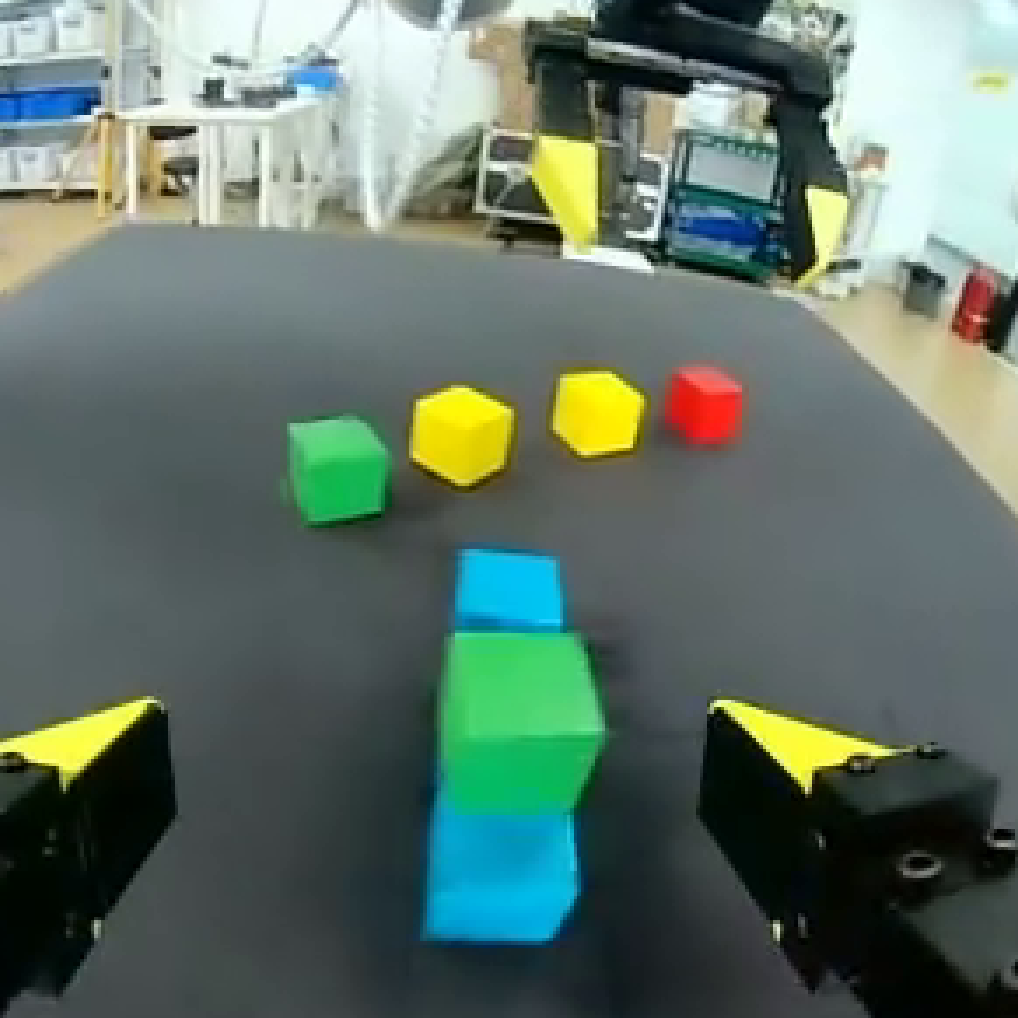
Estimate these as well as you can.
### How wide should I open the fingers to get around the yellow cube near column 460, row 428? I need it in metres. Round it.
0.04 metres

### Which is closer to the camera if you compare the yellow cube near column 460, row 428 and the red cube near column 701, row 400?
the yellow cube

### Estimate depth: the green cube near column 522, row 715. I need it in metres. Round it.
0.14 metres

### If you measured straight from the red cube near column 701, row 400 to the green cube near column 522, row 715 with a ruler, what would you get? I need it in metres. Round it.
0.27 metres

